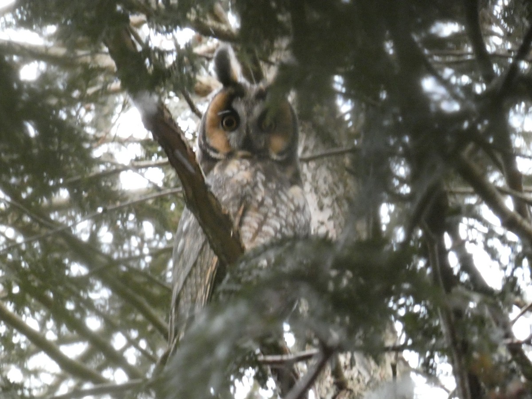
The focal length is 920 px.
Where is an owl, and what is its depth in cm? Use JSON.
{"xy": [239, 183], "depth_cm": 109.5}
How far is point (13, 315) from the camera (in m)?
1.09
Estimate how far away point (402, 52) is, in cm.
61.9
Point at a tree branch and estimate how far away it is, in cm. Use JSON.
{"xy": [175, 149], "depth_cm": 80.0}
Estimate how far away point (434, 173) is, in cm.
60.6
